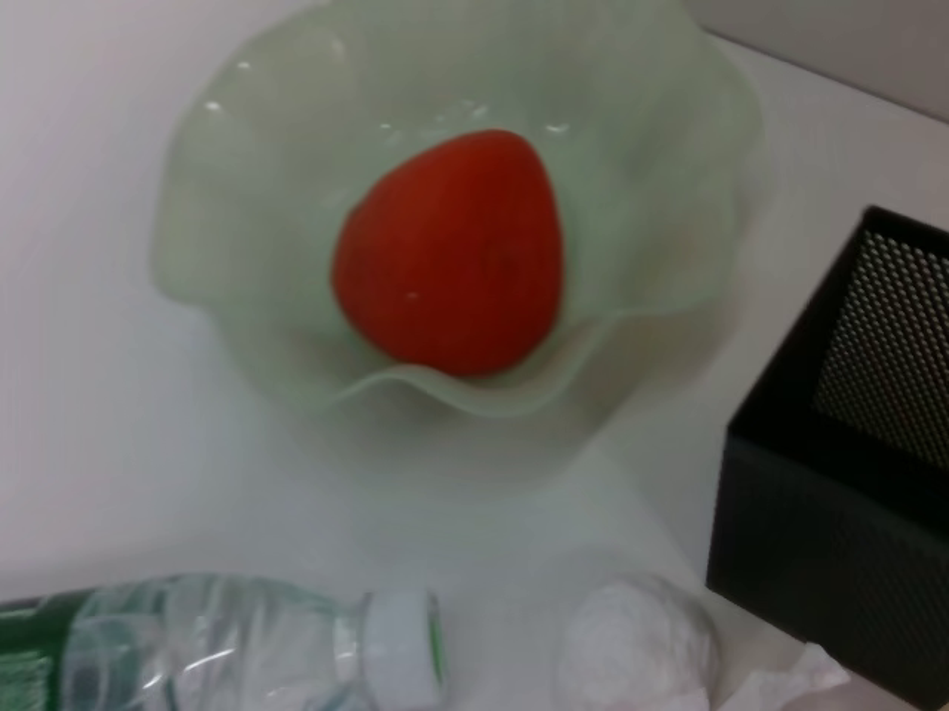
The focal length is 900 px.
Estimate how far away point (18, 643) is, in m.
0.243
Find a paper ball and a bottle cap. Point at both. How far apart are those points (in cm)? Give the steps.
Paper ball: at (638, 646), depth ≈ 27.3 cm
Bottle cap: at (402, 646), depth ≈ 24.9 cm
Gap across the image ≈ 6.9 cm
Depth gap = 27.3 - 24.9 = 2.4 cm
Total distance = sqrt(gap across the image^2 + depth gap^2) = sqrt(6.9^2 + 2.4^2) = 7.3 cm
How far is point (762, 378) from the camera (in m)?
0.195
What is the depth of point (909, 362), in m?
0.243
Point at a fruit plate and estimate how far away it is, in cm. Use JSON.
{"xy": [224, 165], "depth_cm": 36.0}
